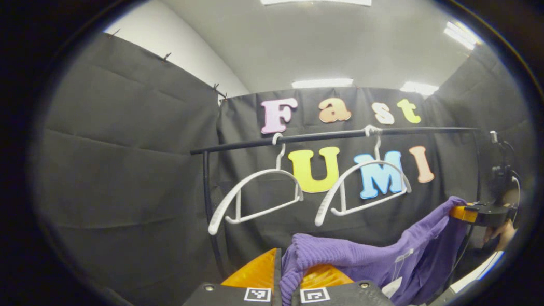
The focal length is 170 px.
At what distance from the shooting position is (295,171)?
1.04 metres

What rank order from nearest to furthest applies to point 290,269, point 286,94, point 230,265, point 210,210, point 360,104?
1. point 290,269
2. point 210,210
3. point 230,265
4. point 360,104
5. point 286,94

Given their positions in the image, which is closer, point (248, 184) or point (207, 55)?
point (248, 184)

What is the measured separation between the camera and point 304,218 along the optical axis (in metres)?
0.86

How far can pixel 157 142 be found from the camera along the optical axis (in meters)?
0.72

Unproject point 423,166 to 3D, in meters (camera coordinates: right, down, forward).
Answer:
(1.046, 0.087, 0.783)

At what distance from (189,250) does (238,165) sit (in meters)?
0.68

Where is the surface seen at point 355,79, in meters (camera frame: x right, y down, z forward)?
(1.486, -1.564, 2.474)

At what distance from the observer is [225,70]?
1.96 m

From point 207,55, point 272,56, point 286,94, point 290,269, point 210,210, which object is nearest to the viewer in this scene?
point 290,269

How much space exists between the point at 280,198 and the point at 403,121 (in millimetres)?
1127

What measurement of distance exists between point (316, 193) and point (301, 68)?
2.30 metres

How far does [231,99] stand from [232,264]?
1.43 m

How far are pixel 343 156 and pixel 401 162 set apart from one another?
41.9 cm

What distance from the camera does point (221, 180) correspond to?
41.19 inches

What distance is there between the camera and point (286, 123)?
3.803ft

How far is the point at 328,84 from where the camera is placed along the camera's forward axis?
2.61m

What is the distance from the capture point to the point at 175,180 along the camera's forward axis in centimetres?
76.9

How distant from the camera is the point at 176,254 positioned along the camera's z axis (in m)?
0.60

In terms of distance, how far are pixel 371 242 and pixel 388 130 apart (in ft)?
2.66

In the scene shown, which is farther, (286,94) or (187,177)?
(286,94)

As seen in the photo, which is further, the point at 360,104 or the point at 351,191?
the point at 360,104

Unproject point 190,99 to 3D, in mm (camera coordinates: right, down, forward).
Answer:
(-564, -418, 988)
